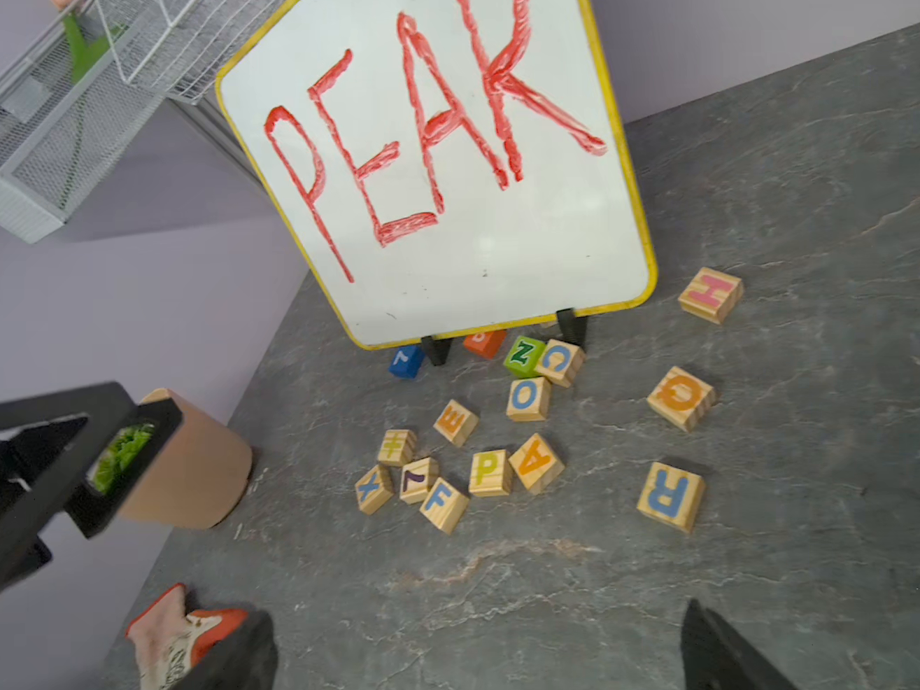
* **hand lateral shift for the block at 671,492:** Right 113 millimeters
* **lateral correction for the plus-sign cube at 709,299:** Right
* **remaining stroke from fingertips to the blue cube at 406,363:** 369 millimeters
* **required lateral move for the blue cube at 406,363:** Left
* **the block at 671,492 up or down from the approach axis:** Down
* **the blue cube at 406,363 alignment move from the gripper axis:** Left 75 millimeters; down 119 millimeters
